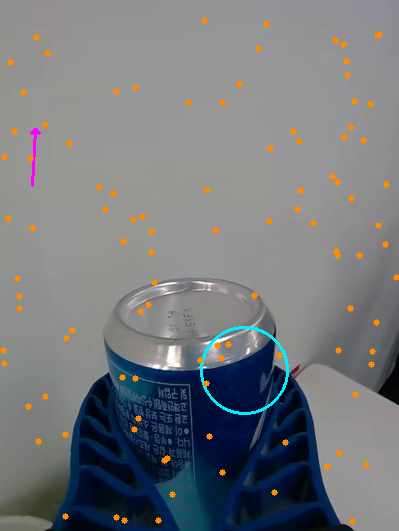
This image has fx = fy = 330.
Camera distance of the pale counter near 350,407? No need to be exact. Approx. 70 centimeters
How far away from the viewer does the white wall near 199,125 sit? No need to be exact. Approx. 34 centimeters
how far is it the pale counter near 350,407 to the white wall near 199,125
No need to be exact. Approx. 66 centimeters
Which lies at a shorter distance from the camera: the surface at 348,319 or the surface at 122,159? The surface at 122,159
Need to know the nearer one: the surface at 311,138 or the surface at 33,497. The surface at 33,497
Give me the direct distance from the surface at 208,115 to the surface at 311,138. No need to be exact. Approx. 21 centimeters
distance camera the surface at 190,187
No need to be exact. Approx. 36 centimeters
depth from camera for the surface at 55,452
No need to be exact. Approx. 35 centimeters
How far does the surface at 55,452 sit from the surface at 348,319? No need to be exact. Approx. 76 centimeters
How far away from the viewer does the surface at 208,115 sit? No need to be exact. Approx. 34 centimeters
